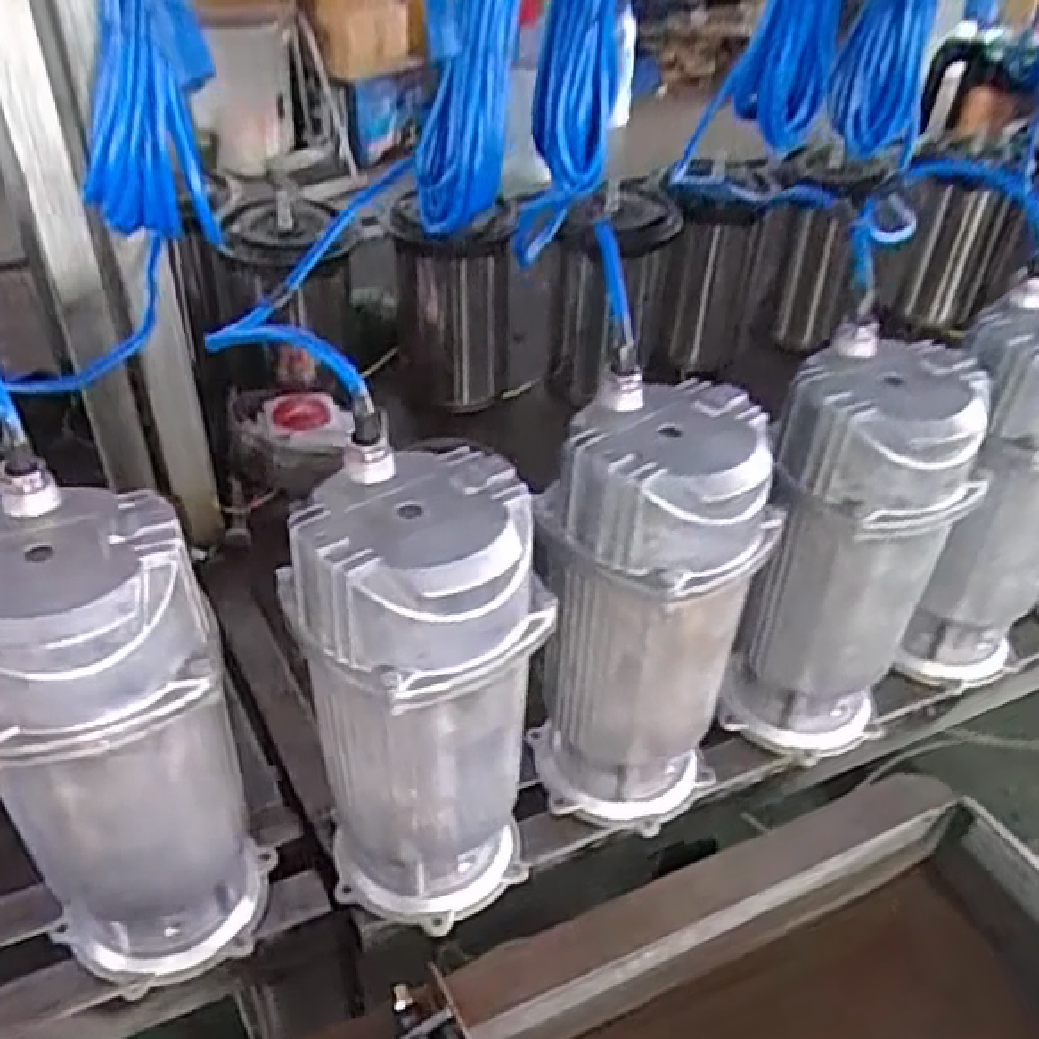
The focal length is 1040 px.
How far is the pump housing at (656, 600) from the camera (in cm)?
68.8
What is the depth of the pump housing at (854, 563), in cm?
74.0
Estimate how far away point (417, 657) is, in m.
0.560
